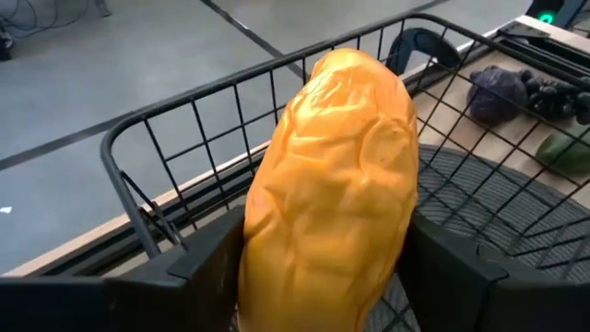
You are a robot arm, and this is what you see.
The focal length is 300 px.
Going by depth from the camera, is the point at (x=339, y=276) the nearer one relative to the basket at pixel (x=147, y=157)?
yep
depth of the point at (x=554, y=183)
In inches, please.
12.1 inches
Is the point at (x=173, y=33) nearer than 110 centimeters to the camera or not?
nope
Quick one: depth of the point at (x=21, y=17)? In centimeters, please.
210.1 centimeters
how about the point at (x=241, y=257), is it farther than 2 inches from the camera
yep
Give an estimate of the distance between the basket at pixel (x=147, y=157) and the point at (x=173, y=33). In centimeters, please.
113.9 centimeters
